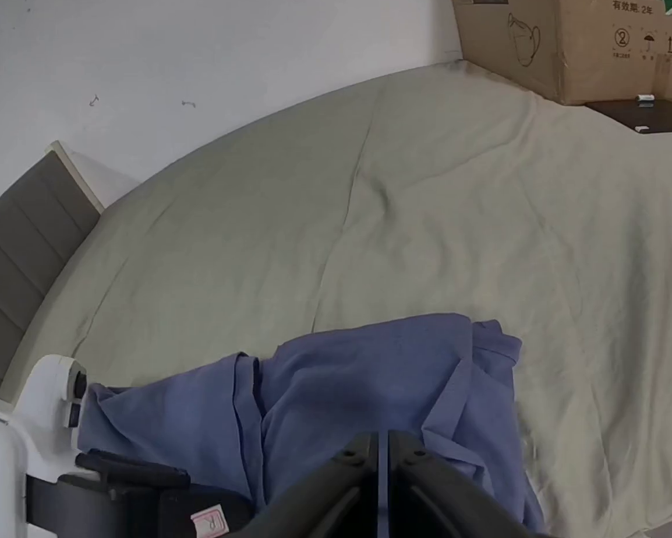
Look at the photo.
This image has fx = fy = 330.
Operator: Pixel x=171, y=165 — depth?
Robot: 43.1 in
Operator: What depth does the camera see pixel x=640, y=202 at?
Robot: 10.2 in
Operator: Of pixel x=379, y=129 and pixel x=437, y=393, which lies nearer to the camera?
Robot: pixel x=437, y=393
Operator: Checking: how far is pixel x=565, y=255 from my camera right now?
Robot: 9.9 in
Operator: Tell me the distance from the viewpoint to pixel x=129, y=467.
Robot: 5.0 in
Operator: How far into the scene is pixel x=547, y=306, counting from the camera?
Robot: 8.9 in
